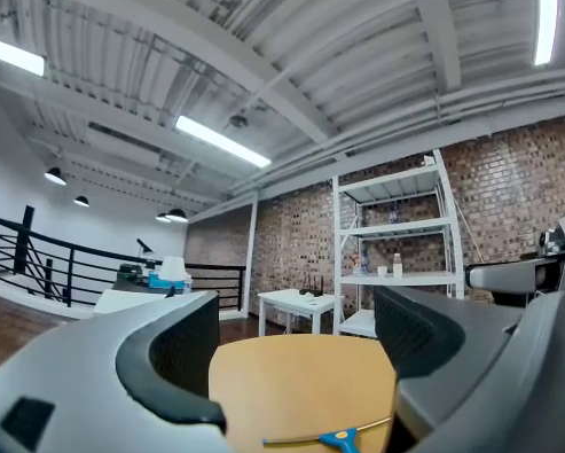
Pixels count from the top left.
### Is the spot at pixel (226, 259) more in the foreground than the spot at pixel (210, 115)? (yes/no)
No.

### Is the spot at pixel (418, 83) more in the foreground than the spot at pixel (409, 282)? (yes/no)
No.

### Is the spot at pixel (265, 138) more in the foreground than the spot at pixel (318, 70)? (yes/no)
No.

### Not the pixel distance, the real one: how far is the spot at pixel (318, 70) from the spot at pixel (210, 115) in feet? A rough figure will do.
5

